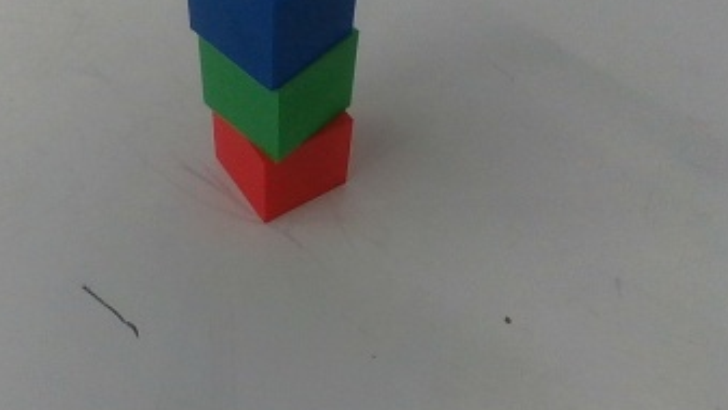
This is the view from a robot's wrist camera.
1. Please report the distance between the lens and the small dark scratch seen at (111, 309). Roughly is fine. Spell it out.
four hundred forty-three millimetres
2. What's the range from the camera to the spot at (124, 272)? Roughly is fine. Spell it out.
four hundred fifty-five millimetres
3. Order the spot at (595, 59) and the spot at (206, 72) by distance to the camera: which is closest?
the spot at (206, 72)
